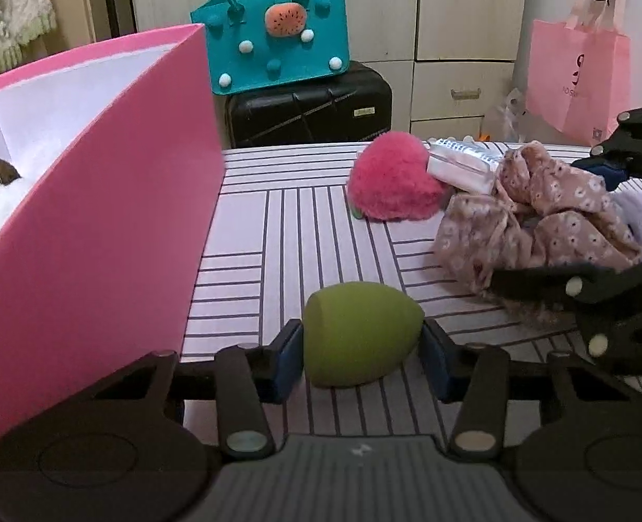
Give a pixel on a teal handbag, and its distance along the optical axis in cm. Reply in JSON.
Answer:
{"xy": [276, 35], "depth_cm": 63.7}

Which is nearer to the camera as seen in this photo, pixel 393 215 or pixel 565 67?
pixel 393 215

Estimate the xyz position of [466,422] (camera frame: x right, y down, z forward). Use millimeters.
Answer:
(27, 31, 66)

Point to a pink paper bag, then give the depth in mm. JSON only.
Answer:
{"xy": [579, 77], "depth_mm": 648}

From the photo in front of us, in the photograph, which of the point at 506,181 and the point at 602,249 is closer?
the point at 602,249

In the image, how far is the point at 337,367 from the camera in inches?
5.27

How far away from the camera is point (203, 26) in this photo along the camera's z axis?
0.642 ft

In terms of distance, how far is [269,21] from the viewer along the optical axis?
60.9 centimetres

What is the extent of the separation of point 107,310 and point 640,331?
0.537ft

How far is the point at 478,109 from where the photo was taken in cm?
107.0

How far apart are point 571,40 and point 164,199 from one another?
0.913 m

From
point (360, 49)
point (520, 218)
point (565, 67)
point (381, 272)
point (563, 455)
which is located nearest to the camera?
point (563, 455)

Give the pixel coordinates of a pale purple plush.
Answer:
(631, 207)

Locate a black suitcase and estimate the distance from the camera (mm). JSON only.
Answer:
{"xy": [307, 107], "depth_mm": 740}

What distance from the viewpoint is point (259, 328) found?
17.8cm

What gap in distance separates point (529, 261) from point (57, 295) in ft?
0.532

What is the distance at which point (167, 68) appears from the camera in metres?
0.150

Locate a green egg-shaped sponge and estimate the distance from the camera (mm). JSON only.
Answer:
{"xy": [359, 333], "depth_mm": 133}

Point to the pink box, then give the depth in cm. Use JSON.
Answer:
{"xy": [92, 207], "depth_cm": 10.0}

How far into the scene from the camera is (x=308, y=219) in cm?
23.3

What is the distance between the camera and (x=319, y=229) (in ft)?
0.741

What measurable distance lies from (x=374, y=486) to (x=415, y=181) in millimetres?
183

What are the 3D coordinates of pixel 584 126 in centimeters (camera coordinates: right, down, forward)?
(56.3, -28.6, 66.3)
